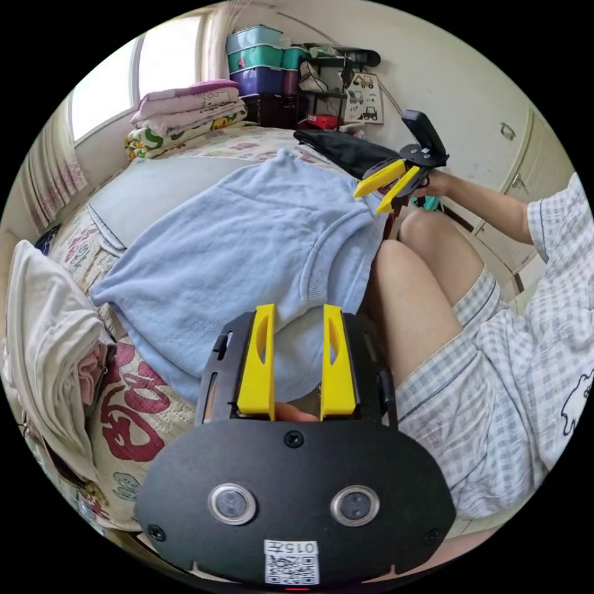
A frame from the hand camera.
Q: Depth reading at the point at [190, 335] (millimeters)? A rough figure will do.
A: Around 189 millimeters
Q: Can you estimate how far the point at [434, 398] is from the point at [378, 215] (millimeters)? A rough figure will do.
A: Around 369 millimeters
Q: Which is nearer in depth, the point at [347, 398] or the point at [386, 331]?
A: The point at [347, 398]
Q: Depth of the point at [396, 364] from the viewer (millimeters)? A rough figure will do.
A: Around 231 millimeters
Q: From the camera's point of view, is the point at [242, 411] more than 100 millimeters away?
A: No
Q: Ranking the point at [434, 398] and the point at [378, 215] by distance from the camera, which comes out farther?
A: The point at [378, 215]
Q: What's the 3D distance the point at [190, 335] to the point at [386, 331] (millimeters)? A rough figure will do.
A: Around 286 millimeters
Q: Length of the straight line joining the point at [347, 398] and the point at [242, 411] (millimeters)? A rough figure will do.
A: Around 44 millimeters
